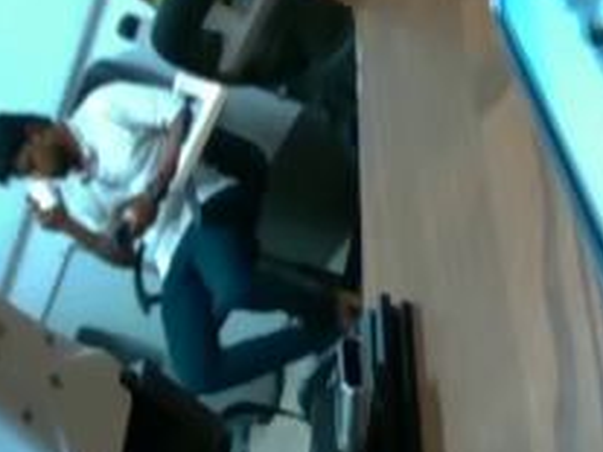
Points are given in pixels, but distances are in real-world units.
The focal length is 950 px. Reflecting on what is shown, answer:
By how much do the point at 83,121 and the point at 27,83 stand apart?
282mm

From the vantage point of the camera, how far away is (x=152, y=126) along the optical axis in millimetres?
2424

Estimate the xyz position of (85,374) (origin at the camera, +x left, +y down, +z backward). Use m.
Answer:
(0.083, 0.058, -0.368)

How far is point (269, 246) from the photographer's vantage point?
2.472 meters

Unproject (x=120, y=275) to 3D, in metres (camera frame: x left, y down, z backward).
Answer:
(0.568, 0.158, -3.020)

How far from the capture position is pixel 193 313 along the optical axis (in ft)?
7.863

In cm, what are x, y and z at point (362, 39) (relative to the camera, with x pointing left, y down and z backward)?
(-5.2, -15.5, -79.1)

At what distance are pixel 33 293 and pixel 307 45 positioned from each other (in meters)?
1.534

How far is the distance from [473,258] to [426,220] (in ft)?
0.239

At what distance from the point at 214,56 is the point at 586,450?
167.6 cm

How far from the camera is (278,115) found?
2.582 meters

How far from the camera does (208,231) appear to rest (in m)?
2.320

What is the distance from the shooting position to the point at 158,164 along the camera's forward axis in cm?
243.4

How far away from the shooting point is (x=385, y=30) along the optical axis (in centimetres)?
73.5

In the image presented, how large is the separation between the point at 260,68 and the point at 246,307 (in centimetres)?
64.5

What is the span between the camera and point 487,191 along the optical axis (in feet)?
1.560

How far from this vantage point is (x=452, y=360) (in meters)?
0.455
